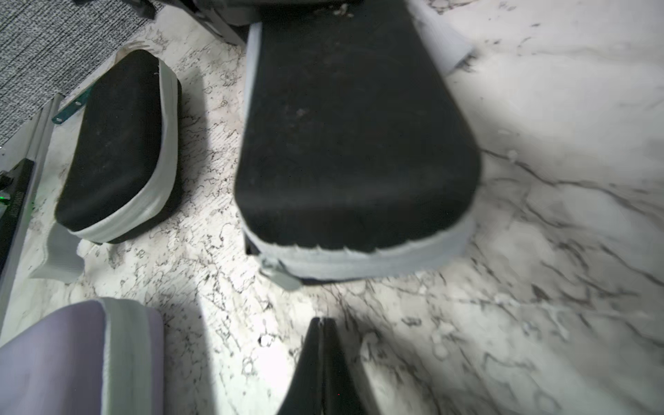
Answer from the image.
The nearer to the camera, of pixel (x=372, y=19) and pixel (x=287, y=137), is pixel (x=287, y=137).
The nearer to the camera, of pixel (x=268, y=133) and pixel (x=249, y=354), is pixel (x=268, y=133).
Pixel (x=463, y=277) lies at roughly 9.0 centimeters from the camera.
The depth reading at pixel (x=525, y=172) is 9.7 centimeters.
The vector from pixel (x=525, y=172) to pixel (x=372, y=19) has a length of 9.2 centimeters.
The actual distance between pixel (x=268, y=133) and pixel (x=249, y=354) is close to 9.5 centimeters.
